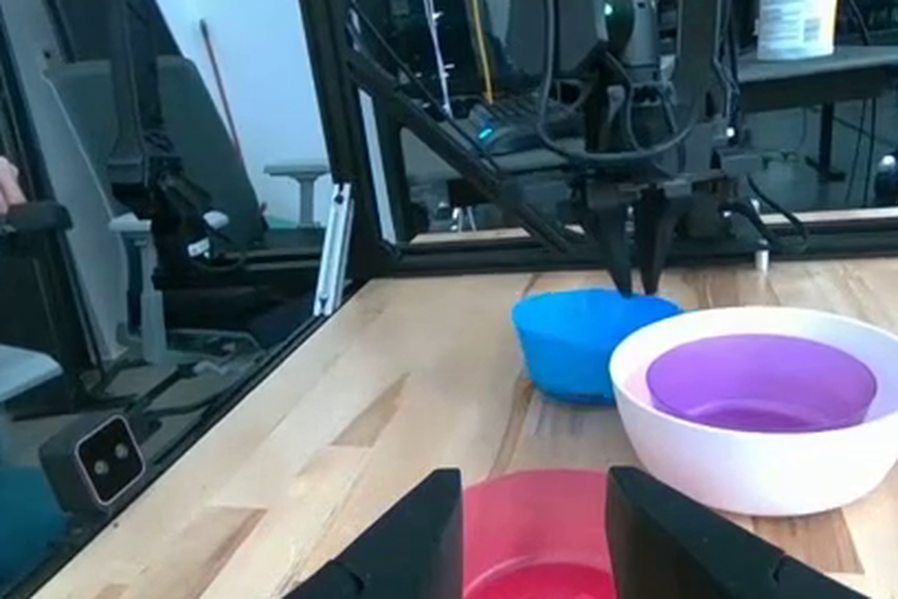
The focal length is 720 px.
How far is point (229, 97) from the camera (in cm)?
342.0
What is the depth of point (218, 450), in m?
0.488
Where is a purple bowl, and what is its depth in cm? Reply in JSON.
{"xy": [760, 387], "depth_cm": 44.3}
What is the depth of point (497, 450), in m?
0.448
